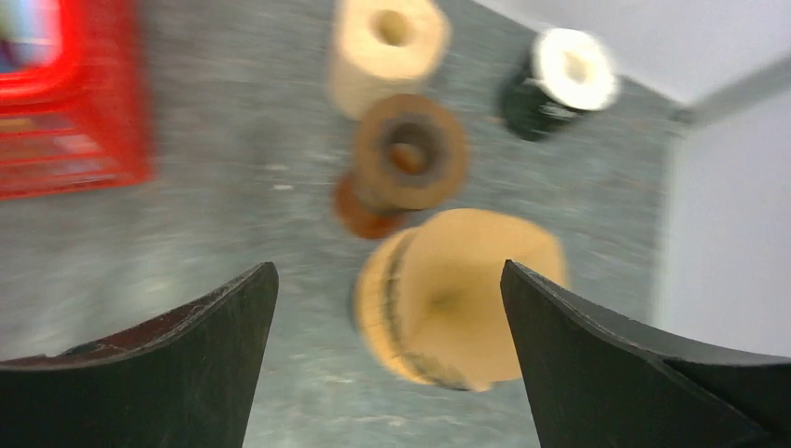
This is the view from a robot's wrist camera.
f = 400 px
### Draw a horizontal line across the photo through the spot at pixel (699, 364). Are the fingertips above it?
yes

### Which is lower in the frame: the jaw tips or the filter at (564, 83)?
the jaw tips

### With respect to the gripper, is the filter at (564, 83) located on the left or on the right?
right

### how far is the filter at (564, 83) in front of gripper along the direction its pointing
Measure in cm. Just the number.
31.1

